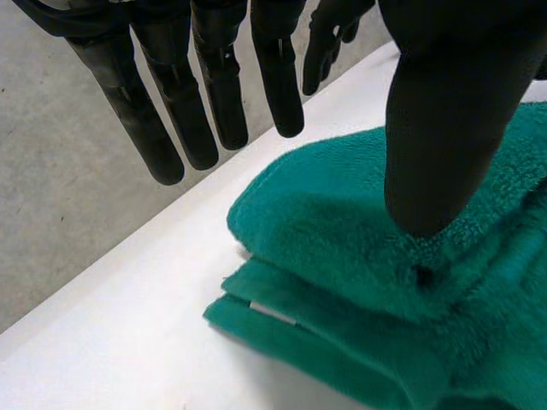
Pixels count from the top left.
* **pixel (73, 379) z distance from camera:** 31 centimetres.
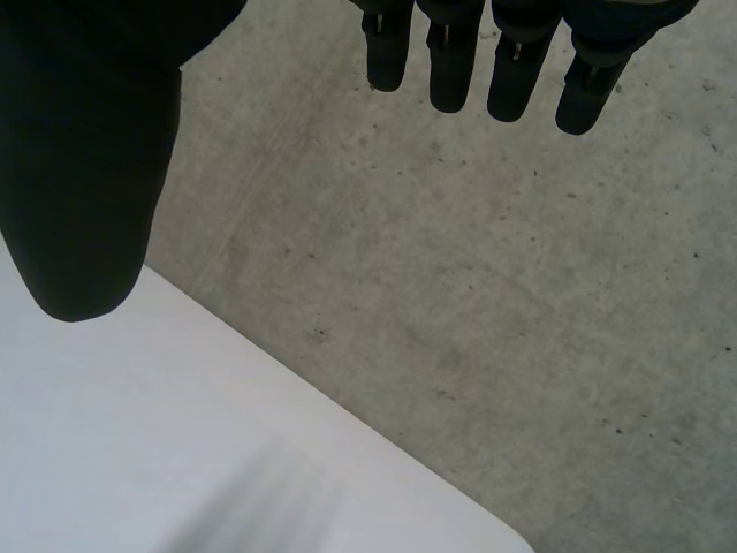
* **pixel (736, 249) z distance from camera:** 60 centimetres.
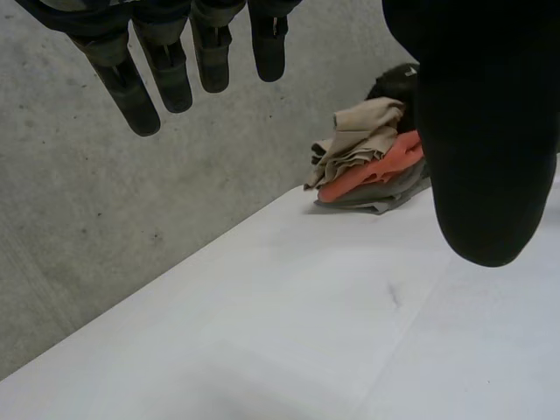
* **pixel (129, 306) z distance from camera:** 62 centimetres.
